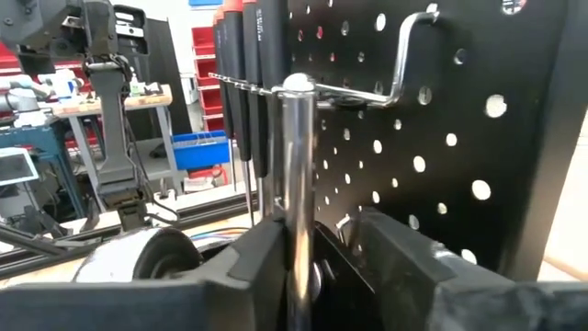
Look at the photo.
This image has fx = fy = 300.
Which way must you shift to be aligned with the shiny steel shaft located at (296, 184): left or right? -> The answer is left.
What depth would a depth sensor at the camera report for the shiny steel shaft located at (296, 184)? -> It's roughly 8.9 cm from the lens.
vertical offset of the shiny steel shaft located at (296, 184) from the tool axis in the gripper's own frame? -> Jog 1.9 cm up.
